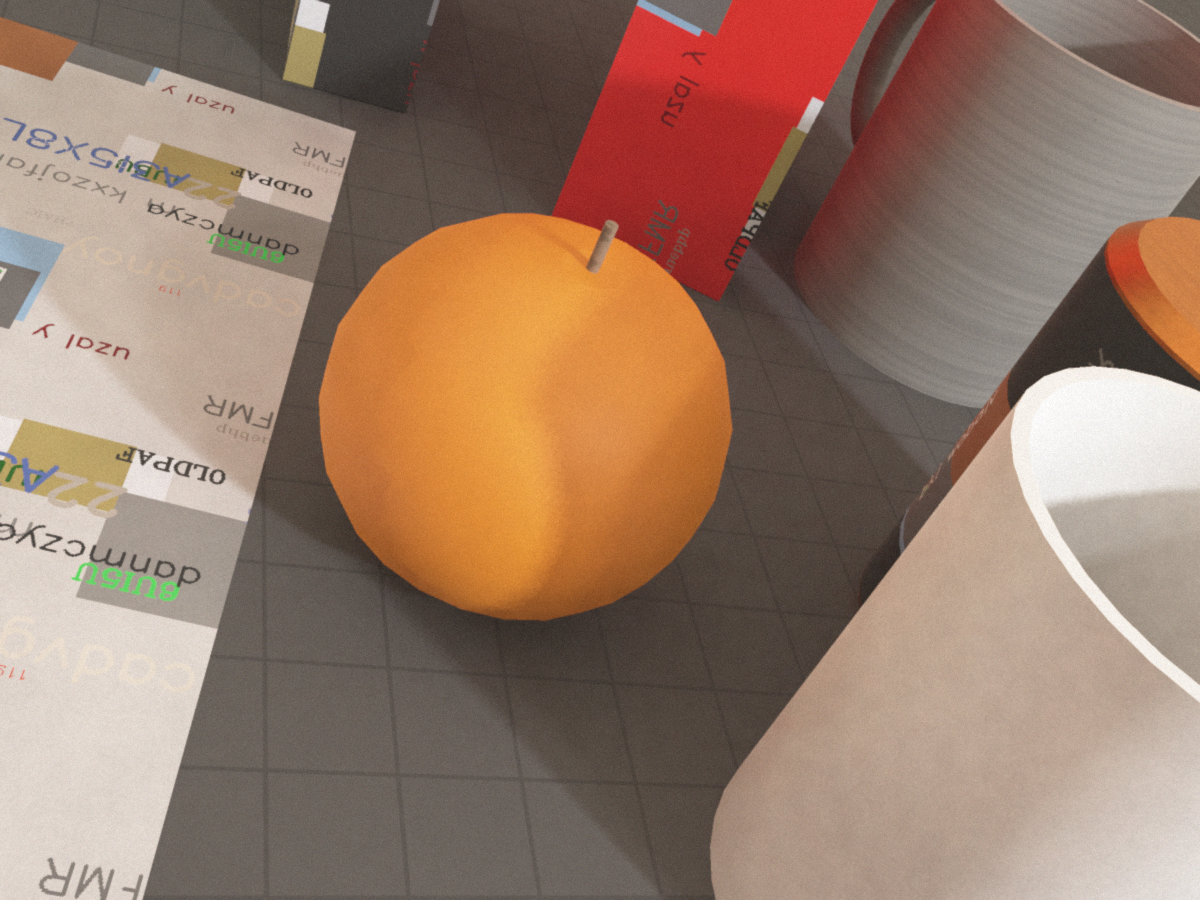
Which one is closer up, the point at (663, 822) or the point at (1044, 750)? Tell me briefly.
That's the point at (1044, 750).
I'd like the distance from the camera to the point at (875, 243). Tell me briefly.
Close to 39 centimetres.
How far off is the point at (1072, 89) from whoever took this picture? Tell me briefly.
It's about 34 centimetres away.
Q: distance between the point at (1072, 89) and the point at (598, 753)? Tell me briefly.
My estimate is 21 centimetres.
